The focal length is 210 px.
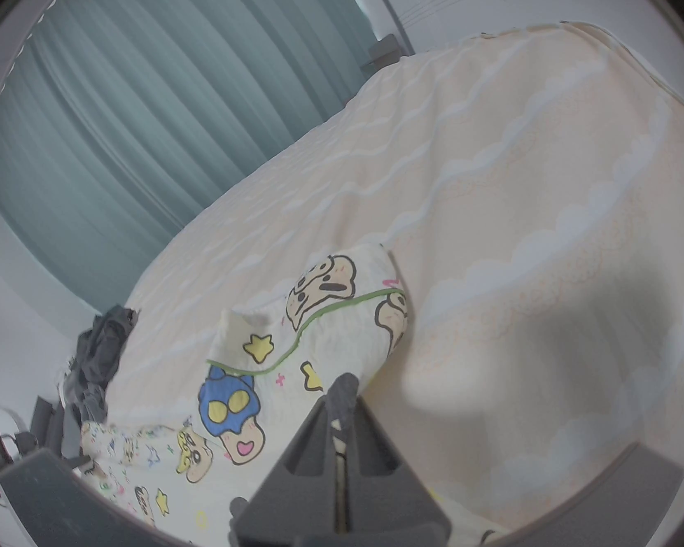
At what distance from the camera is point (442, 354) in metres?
0.085

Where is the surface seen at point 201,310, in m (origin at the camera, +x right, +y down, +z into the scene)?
(-0.174, 0.045, 0.231)

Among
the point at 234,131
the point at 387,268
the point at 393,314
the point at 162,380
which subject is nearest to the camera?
the point at 393,314

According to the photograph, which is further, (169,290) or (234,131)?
(234,131)

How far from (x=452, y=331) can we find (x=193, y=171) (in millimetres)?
1567

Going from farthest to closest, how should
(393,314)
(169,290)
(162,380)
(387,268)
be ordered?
(169,290)
(162,380)
(387,268)
(393,314)

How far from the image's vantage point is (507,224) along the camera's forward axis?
3.86 inches

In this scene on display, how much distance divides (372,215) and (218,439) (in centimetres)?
18.2

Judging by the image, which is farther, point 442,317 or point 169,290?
point 169,290

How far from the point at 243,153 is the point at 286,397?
1430 millimetres

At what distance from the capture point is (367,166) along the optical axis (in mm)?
227

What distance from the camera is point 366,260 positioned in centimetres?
11.5

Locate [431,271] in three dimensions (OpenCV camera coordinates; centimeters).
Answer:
(4.8, -0.2, 11.1)

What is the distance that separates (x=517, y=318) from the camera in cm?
7.4

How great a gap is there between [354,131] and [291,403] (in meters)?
0.399

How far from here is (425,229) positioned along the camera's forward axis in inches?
5.10

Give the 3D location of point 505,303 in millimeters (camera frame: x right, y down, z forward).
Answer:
(73, 12, 81)

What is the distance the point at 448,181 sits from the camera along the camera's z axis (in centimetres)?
13.8

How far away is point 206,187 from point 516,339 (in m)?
1.584

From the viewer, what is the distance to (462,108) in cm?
16.1

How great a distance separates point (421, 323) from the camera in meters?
0.098

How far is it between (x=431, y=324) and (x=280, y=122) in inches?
55.19

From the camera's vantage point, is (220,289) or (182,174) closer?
(220,289)
